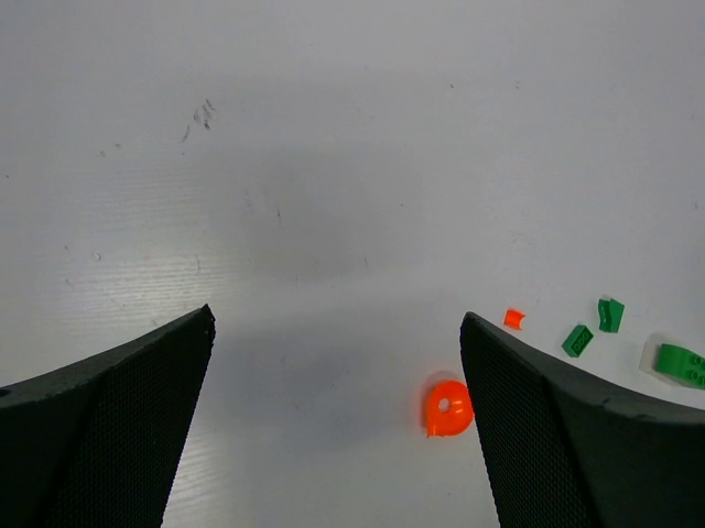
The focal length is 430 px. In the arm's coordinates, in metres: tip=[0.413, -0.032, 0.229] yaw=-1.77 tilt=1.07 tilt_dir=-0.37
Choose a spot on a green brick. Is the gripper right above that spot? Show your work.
Green brick: at (578, 340)
Spot straight below the gripper: (269, 327)
Error right in the image ≈ 0.310 m
Error up in the image ≈ -0.009 m
Image right, in the arm's axes = (cos(yaw), sin(yaw)) = (cos(-1.77), sin(-1.77)) = (-0.198, -0.980)
Image up, in the arm's axes = (-sin(yaw), cos(yaw)) = (0.980, -0.198)
Move = error right · image right + error up · image up = 0.310 · (-0.198, -0.980) + (-0.009) · (0.980, -0.198) = (-0.070, -0.302) m
Target = tip + move = (0.413, -0.032) + (-0.070, -0.302) = (0.343, -0.334) m
Length of the move = √((-0.070)² + (-0.302)²) = 0.310 m
Lined up (within 0.02 m)? 0.310 ≥ 0.02, so no
